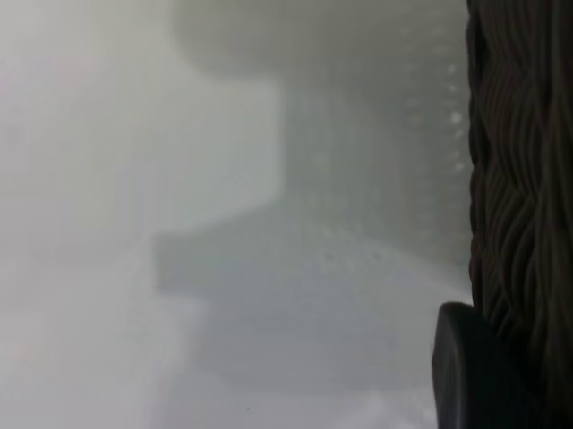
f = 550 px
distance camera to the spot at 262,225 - 199 millimeters
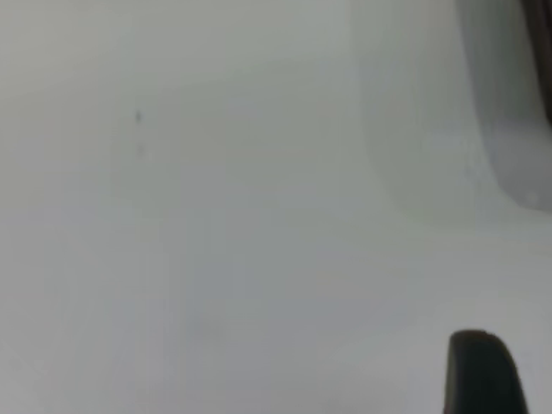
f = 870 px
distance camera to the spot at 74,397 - 460 millimeters
